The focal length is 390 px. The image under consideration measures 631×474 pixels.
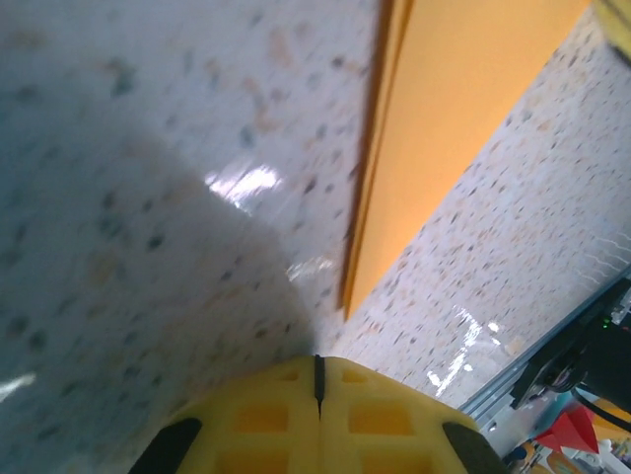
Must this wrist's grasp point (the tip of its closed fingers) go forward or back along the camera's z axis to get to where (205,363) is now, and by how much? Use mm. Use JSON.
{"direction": "back", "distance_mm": 21}

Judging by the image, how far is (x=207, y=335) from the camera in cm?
6.8

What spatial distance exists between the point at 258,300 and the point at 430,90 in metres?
0.050

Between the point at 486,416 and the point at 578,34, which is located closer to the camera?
the point at 578,34

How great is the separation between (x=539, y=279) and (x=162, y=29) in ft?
0.678

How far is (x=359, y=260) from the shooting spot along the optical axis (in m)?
0.085

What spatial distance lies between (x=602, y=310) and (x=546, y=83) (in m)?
0.362

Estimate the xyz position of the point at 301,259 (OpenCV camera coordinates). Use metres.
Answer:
(-0.003, 0.004, 0.073)

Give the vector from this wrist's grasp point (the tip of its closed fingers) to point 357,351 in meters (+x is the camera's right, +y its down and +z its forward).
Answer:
(0.011, -0.002, 0.015)

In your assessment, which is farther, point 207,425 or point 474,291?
point 474,291

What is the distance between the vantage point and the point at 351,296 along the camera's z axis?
9.0cm

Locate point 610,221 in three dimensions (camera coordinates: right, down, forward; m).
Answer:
(0.177, -0.009, 0.227)

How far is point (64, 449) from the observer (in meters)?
0.062

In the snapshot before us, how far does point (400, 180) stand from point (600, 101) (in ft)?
0.308

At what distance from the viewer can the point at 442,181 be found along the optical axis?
0.291ft

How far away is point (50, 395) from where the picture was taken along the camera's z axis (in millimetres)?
55

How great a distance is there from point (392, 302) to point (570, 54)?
0.255 feet

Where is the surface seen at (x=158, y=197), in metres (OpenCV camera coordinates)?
(-0.020, -0.005, 0.050)

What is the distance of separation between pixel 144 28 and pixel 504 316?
194 millimetres

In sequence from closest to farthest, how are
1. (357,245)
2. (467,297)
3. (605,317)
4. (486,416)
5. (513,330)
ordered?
(357,245), (467,297), (513,330), (486,416), (605,317)

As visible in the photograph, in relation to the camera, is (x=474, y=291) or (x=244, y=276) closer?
(x=244, y=276)

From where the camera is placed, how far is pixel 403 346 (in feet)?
0.417

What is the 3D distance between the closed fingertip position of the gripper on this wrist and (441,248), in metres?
0.048

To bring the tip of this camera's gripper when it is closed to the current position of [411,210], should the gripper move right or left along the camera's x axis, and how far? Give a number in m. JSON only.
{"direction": "right", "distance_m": 0.021}

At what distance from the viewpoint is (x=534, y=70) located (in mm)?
89

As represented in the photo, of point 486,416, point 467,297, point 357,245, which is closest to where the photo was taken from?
point 357,245

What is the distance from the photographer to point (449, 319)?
0.463ft
